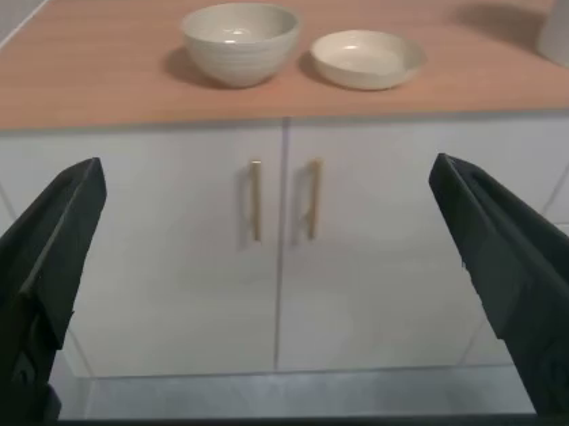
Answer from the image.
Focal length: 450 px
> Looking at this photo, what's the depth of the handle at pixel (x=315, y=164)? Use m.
~0.574 m
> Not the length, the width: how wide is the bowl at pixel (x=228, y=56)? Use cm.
~11.9 cm
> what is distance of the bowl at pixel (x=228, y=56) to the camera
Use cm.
~48.3 cm
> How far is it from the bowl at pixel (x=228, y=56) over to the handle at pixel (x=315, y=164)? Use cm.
~18.2 cm
